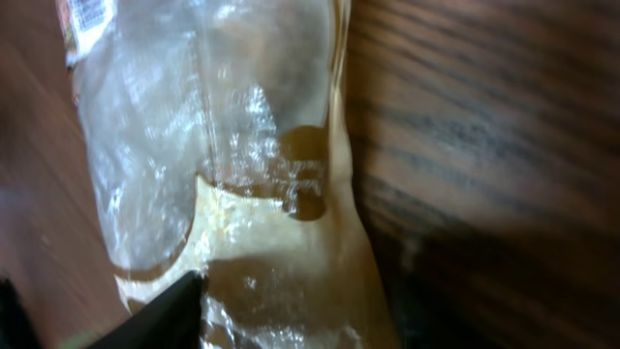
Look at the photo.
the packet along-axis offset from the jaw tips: 0.8 inches
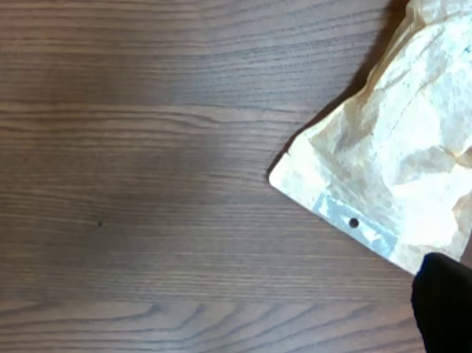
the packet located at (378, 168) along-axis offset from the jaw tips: 8.2 inches
